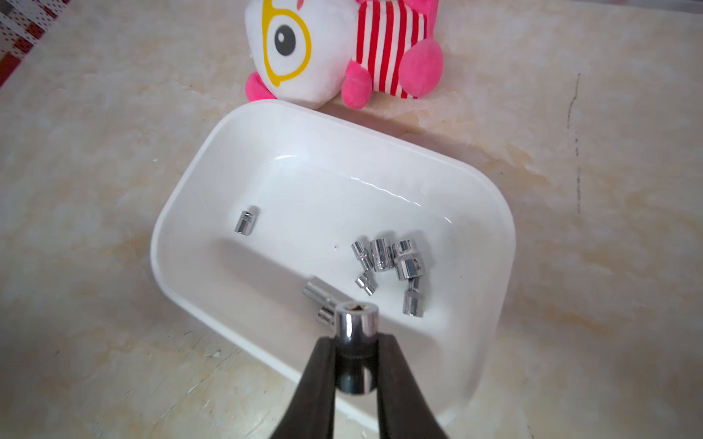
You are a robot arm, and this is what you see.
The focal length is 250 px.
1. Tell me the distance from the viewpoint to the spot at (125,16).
About 15.3 inches.
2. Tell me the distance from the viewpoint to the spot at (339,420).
About 7.8 inches.
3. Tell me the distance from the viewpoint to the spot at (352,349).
About 3.3 inches.
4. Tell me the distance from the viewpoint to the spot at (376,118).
About 10.8 inches.
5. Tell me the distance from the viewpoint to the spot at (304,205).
About 9.8 inches.
